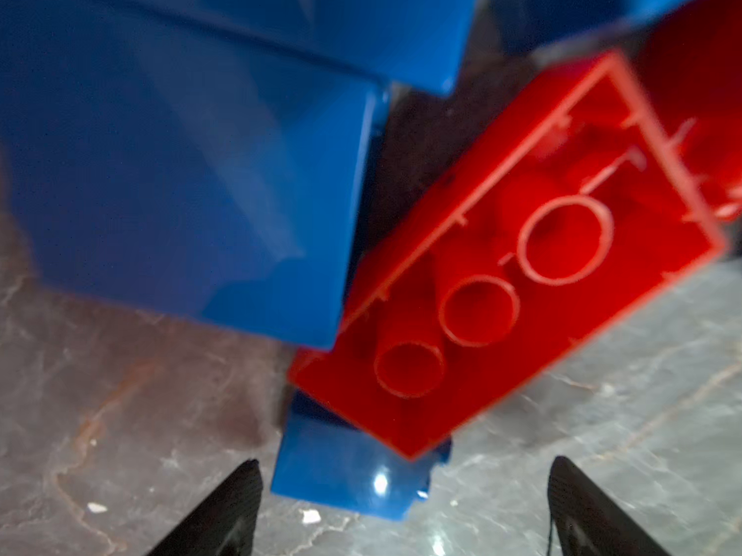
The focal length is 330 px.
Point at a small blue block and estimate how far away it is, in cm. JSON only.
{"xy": [344, 476], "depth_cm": 8.5}
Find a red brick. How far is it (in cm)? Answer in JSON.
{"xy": [524, 261], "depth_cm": 4.9}
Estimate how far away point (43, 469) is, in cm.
11.3
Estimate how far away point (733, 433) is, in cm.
9.9
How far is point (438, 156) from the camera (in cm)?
6.4
